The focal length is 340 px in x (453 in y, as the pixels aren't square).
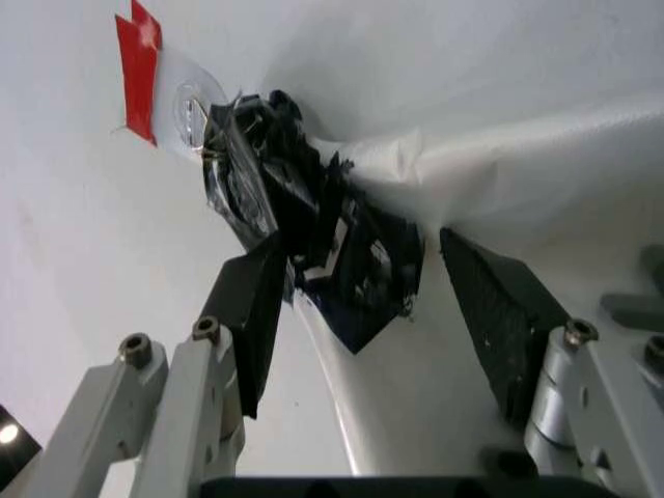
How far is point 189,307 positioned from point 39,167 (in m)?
0.176

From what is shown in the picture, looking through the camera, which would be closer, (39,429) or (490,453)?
(490,453)

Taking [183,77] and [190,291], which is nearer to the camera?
[183,77]

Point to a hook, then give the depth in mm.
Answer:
(192,104), 196 mm

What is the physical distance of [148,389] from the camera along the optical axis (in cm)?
8.0

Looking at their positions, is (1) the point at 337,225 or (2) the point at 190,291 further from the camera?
(2) the point at 190,291

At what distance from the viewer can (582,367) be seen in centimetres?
7.2

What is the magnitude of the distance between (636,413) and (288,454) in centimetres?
27.0

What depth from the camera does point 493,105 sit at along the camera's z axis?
0.418 feet

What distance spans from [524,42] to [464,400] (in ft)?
0.396

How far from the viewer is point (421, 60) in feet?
0.437

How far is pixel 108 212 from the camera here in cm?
28.2

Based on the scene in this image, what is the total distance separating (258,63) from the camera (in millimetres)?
167

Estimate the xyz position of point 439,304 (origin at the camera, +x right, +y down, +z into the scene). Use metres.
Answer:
(0.052, 0.018, 0.158)

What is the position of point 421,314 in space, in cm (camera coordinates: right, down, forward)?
(4.5, 2.2, 16.2)

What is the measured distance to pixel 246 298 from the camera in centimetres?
9.5

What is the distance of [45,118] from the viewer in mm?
273

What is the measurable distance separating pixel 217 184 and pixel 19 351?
62.6cm

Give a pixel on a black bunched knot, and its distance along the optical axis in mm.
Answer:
[301,218], 136 mm
